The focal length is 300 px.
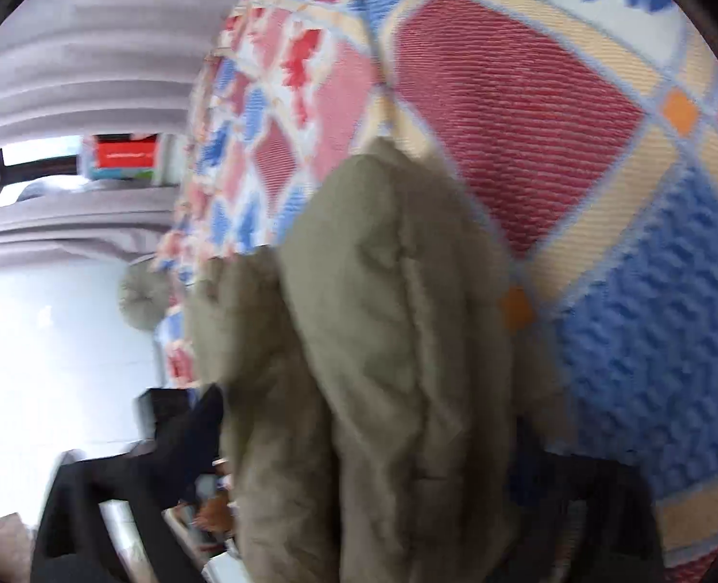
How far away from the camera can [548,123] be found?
0.293 feet

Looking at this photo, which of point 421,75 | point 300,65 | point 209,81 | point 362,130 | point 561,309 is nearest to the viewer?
point 561,309

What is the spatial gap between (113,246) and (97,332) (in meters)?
0.421

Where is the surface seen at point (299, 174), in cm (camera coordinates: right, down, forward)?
(-6.5, -13.0, 30.8)

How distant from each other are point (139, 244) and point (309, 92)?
4.324 feet

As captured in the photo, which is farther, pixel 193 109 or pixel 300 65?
pixel 193 109

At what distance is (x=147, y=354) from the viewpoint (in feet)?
3.721

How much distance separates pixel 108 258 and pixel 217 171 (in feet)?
3.245

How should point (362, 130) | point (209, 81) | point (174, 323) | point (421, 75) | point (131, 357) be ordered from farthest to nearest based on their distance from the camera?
point (131, 357) > point (174, 323) > point (209, 81) > point (362, 130) > point (421, 75)

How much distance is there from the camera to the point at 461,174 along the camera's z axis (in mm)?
124

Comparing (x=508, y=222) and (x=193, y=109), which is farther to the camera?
(x=193, y=109)

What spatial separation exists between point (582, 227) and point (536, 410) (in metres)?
0.076

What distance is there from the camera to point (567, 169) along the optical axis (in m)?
0.088

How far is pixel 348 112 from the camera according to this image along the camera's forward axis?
0.194 m

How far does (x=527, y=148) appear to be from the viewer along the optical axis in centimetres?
9.8

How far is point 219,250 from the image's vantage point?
2.095 feet

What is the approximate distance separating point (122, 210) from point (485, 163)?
1.504 m

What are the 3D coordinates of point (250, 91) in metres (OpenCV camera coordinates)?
(-0.200, -0.383, 0.444)

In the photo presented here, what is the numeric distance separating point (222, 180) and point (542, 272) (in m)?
0.660

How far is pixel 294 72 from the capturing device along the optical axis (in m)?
0.283

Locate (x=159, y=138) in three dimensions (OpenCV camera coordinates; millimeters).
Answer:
(-863, -689, 960)

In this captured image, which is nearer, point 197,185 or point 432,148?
point 432,148

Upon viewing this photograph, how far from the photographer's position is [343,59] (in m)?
0.188
